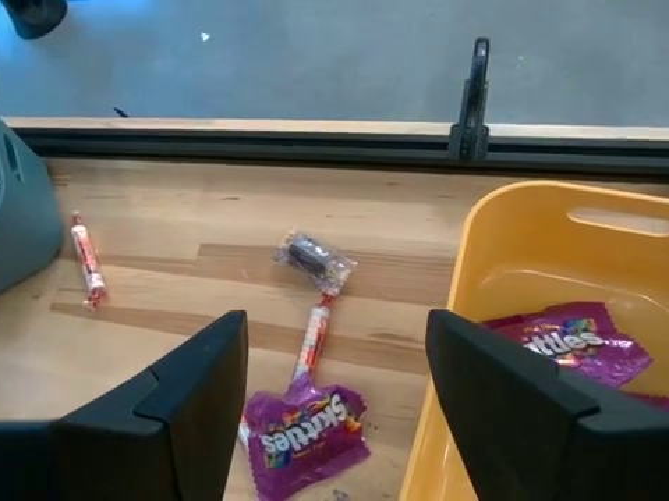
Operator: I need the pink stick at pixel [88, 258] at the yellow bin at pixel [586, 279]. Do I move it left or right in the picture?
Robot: Right.
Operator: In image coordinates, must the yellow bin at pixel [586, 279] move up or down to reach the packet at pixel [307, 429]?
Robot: Down.
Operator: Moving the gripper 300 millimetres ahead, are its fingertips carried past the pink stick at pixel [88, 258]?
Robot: Yes.
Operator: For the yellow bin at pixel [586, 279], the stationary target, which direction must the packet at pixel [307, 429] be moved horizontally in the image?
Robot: Right.
